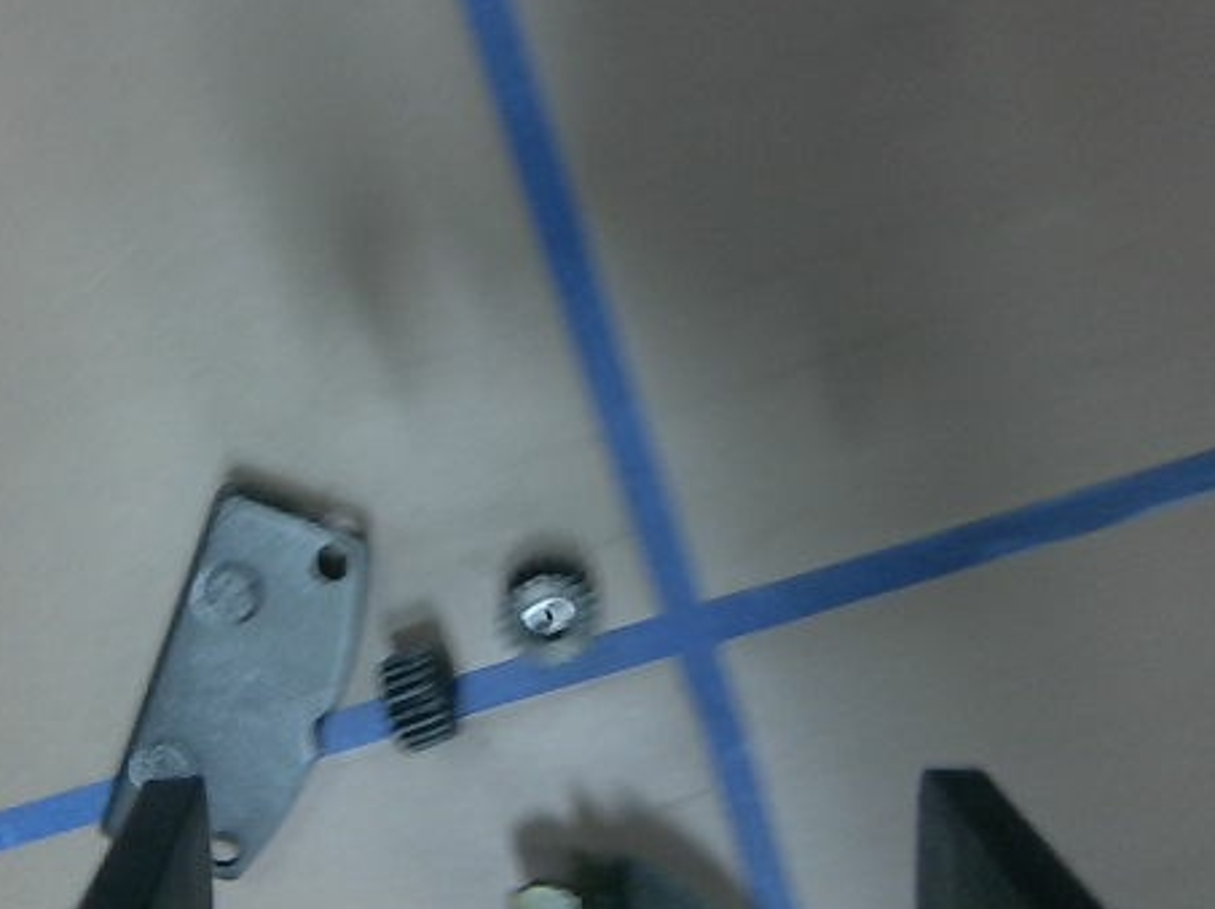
<question>Please tell me how long the small black bearing gear seen at x=414, y=677 is. Roughly is fine. Say it as you would aloud.</question>
<answer>one inch</answer>
<question>Looking at this photo, what's the depth of the small black bearing gear seen at x=414, y=677? Roughly is fine. Say it as you would aloud.</question>
<answer>eleven inches</answer>
